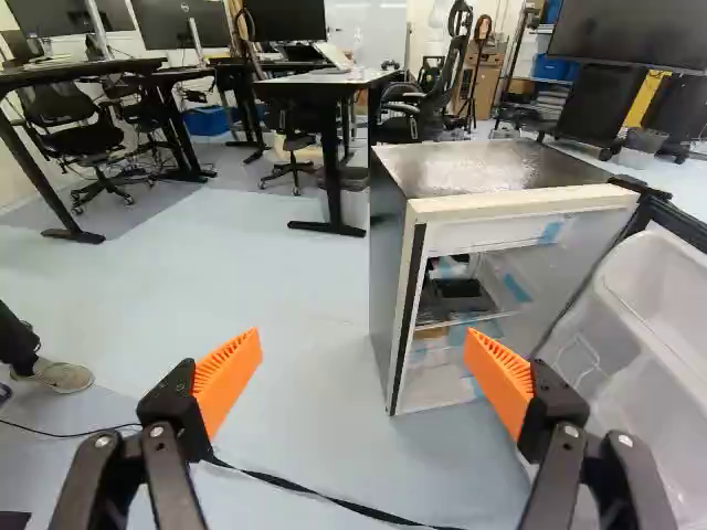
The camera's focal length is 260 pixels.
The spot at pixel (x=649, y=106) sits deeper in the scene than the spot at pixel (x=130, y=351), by 2.34m.
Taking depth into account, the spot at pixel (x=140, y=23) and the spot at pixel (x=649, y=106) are 5.62m apart.
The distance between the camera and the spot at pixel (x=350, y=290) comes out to 1.36m.
